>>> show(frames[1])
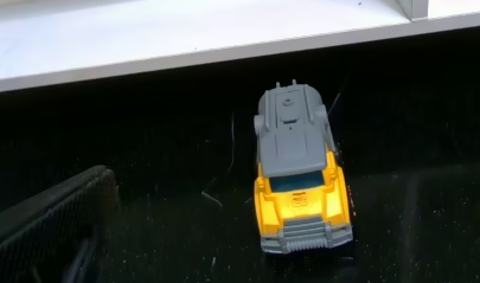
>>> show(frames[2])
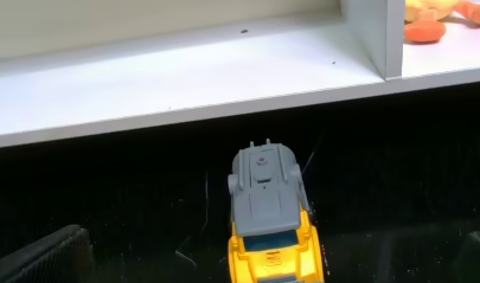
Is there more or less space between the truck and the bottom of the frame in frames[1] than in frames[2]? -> more
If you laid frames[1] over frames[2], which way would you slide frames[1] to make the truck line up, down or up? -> down
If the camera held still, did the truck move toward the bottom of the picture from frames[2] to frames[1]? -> no
